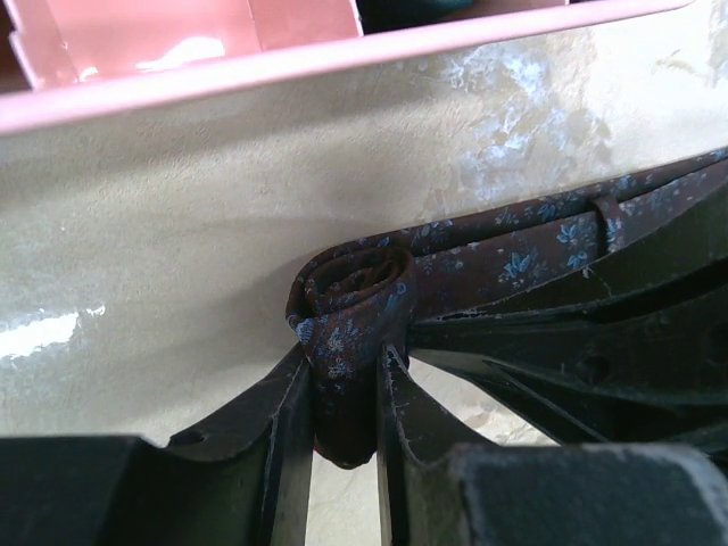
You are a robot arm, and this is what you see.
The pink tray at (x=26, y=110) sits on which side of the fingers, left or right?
left
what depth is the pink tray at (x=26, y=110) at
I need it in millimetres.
approximately 67 millimetres
